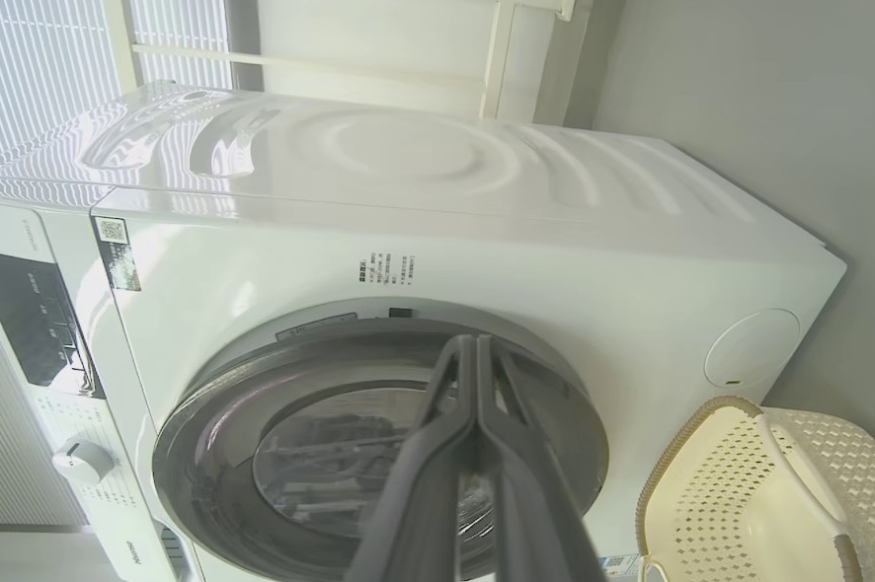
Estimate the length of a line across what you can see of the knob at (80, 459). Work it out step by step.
Physical span ≈ 5.6 cm
Edges: (64, 443), (100, 479)
Span in the image = √((100 − 64)² + (479 − 443)²) = 51 px
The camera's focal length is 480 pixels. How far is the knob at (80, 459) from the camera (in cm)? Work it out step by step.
Distance = focal length × physical span ÷ span in the image = 480 × 5.6 ÷ 51 = 52.7 cm
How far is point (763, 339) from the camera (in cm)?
49.6
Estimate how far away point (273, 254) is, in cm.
40.5
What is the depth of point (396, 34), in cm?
115.4
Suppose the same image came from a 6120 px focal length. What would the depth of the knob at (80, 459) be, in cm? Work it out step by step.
Distance = focal length × physical span ÷ span in the image = 6120 × 5.6 ÷ 51 = 672.0 cm
